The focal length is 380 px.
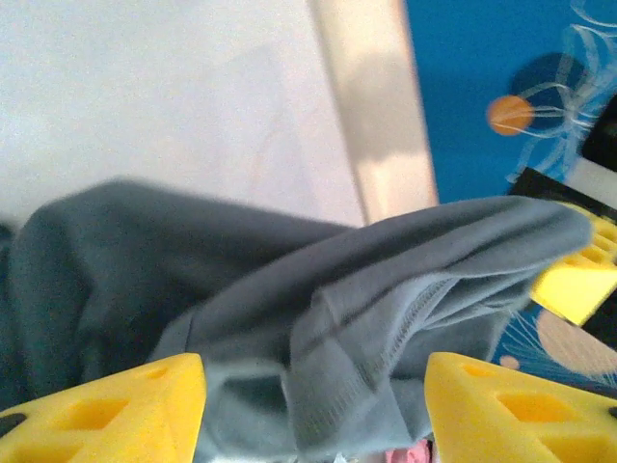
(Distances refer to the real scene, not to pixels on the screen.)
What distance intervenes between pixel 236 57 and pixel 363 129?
0.34 meters

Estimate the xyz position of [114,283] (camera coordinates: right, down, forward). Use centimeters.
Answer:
(-12.9, 3.4, 25.0)

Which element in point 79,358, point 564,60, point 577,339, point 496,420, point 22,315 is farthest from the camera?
point 577,339

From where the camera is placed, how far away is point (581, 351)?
659 mm

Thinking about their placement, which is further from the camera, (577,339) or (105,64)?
(577,339)

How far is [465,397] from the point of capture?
0.07 m

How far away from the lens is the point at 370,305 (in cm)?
14.9

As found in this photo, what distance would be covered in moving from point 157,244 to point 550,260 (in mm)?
234

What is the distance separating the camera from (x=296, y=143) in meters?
0.51

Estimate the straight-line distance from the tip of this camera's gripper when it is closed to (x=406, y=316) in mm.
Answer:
66

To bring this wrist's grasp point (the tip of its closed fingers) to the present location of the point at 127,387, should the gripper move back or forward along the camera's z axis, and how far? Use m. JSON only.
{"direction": "back", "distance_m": 0.020}

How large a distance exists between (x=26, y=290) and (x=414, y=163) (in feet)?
2.01

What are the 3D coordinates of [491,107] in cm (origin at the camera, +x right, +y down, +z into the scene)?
(29.2, -19.8, 60.3)

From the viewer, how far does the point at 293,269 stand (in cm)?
18.0

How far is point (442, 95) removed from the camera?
2.048ft

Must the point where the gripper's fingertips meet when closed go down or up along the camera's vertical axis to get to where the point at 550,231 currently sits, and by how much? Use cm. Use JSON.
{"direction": "up", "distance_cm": 3.5}

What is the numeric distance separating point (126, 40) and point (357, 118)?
468 millimetres

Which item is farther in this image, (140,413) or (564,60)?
(564,60)

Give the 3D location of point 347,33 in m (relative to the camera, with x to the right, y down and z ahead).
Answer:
(0.066, -0.337, 0.644)

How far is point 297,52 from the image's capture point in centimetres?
53.8

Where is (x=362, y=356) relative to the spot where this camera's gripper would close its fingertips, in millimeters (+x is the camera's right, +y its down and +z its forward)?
(19, 13, 50)

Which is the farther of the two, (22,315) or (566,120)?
(566,120)

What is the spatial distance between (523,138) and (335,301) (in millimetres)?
587

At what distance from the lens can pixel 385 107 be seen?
2.196ft

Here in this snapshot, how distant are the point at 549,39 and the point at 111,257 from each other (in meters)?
0.63

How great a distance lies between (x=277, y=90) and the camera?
1.581 feet

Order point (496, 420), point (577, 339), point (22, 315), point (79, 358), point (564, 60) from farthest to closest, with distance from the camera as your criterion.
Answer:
1. point (577, 339)
2. point (564, 60)
3. point (79, 358)
4. point (22, 315)
5. point (496, 420)
